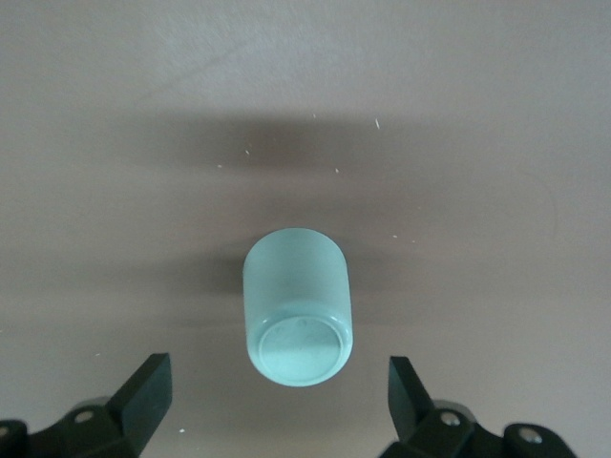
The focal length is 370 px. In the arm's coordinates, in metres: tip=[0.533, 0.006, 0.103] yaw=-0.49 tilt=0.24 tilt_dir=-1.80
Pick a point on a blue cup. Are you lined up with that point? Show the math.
Blue cup: at (298, 315)
Going straight down, the gripper lands at: (282, 331)
Error right in the image ≈ 0.009 m
Error up in the image ≈ 0.009 m
Image right, in the arm's axes = (cos(yaw), sin(yaw)) = (cos(-0.49), sin(-0.49)) = (0.882, -0.471)
Image up, in the arm's axes = (-sin(yaw), cos(yaw)) = (0.471, 0.882)
Move = error right × image right + error up × image up = 0.009 × (0.882, -0.471) + 0.009 × (0.471, 0.882) = (0.012, 0.004) m
New position = tip + move = (0.533, 0.006) + (0.012, 0.004) = (0.545, 0.010) m
Length of the move = √(0.012² + 0.004²) = 0.013 m
Lined up (within 0.02 m)? 0.013 < 0.02, so yes
